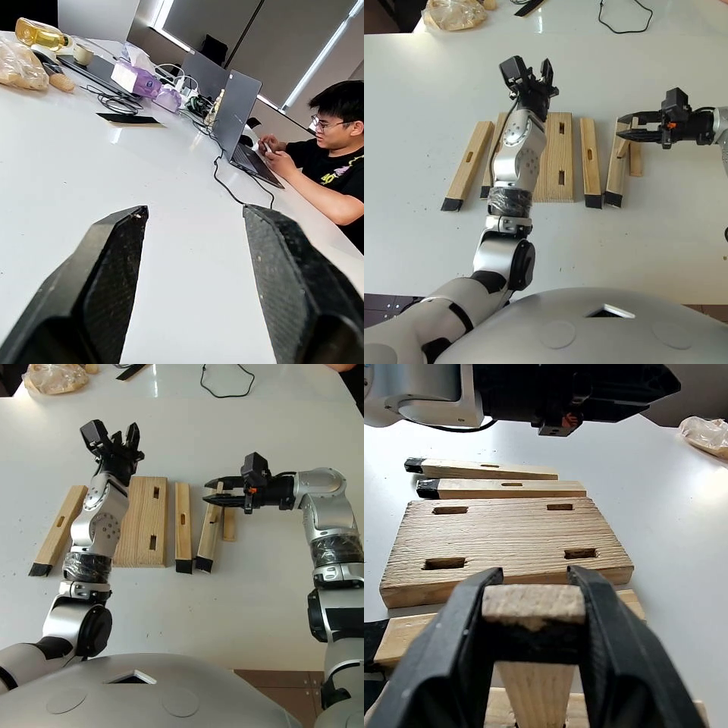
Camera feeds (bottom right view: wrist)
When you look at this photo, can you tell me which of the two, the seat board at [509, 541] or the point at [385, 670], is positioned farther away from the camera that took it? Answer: the seat board at [509, 541]
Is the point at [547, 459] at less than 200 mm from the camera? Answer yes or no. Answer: no
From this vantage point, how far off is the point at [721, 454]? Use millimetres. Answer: 543 mm
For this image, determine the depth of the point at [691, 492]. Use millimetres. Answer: 404 mm
